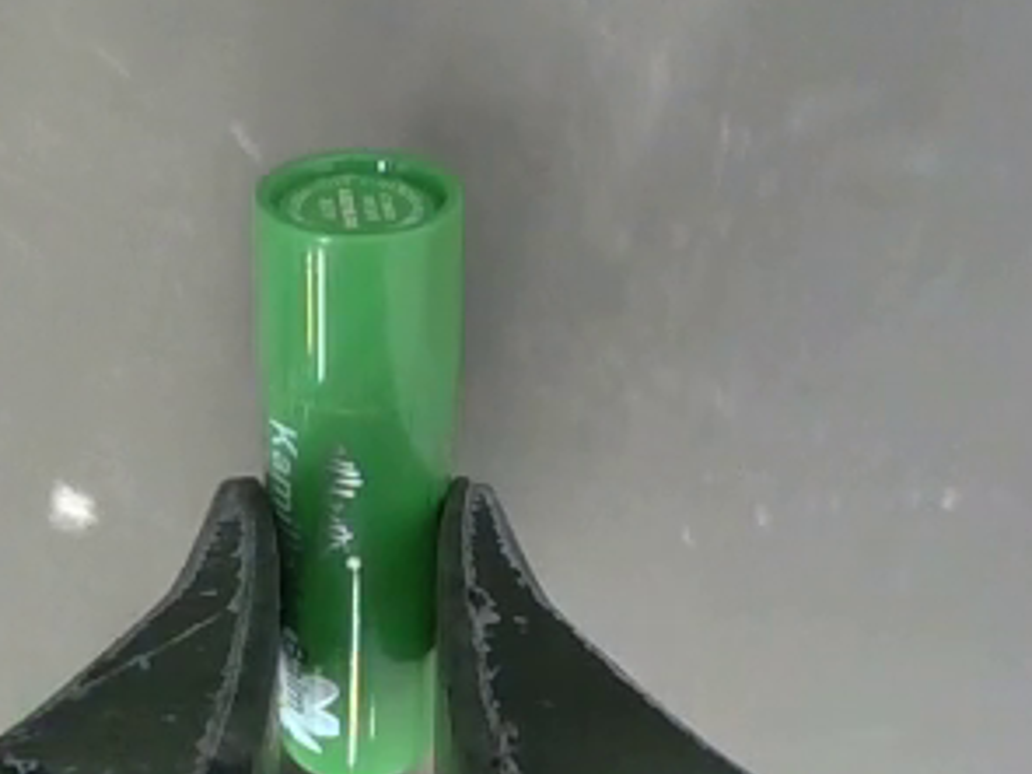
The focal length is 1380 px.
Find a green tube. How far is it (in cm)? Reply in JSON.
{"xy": [358, 229], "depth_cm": 12.1}
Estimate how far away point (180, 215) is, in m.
0.151
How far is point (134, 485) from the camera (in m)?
0.166
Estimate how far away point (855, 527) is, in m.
0.171
